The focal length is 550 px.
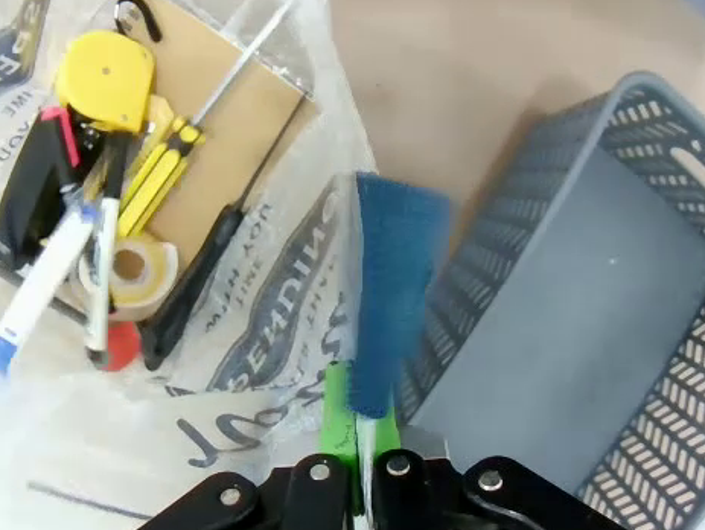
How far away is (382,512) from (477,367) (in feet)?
1.033

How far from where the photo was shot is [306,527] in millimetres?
88

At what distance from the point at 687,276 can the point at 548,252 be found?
13.6 cm

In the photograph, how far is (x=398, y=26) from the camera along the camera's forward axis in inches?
14.28

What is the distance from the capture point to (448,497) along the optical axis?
0.099m

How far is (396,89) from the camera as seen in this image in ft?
1.207

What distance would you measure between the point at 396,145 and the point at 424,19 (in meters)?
0.095

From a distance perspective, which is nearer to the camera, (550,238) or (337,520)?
(337,520)

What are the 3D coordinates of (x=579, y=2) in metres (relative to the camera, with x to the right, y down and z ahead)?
(0.178, -0.202, 0.370)

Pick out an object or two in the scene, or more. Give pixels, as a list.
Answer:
- yellow tape measure [111, 75]
- tape roll [130, 268]

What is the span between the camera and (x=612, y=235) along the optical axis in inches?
15.40

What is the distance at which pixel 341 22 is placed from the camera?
14.14 inches

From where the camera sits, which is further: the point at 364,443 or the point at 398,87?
the point at 398,87

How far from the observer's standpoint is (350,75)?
36.4cm

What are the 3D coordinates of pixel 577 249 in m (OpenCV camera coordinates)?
(0.168, -0.012, 0.389)

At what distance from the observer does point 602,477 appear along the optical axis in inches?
15.67

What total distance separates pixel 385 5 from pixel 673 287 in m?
0.313
